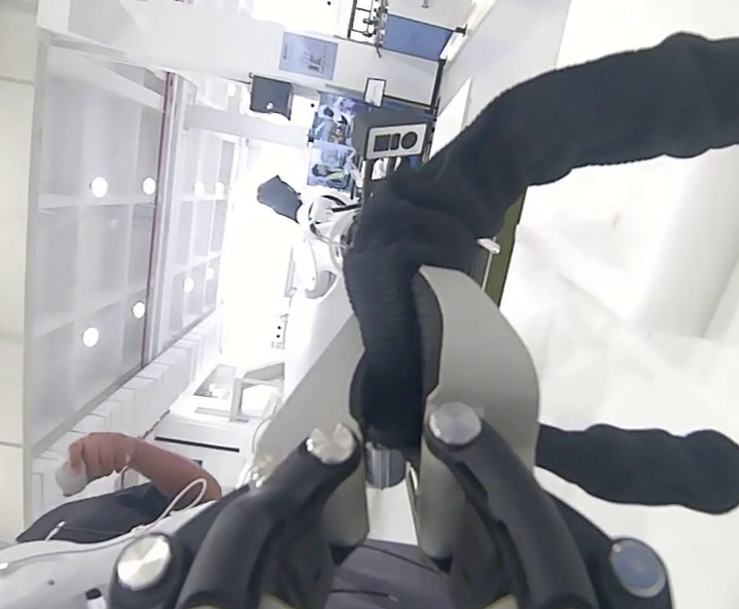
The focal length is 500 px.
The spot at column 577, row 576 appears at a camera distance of 6.1cm.
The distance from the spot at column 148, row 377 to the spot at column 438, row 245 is 680.7cm.
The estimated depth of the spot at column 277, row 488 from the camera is 7.8cm.
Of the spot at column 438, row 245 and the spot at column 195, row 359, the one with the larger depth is the spot at column 195, row 359.
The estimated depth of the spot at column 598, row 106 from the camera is 10.8cm.
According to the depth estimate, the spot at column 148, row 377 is 626.1cm from the camera.
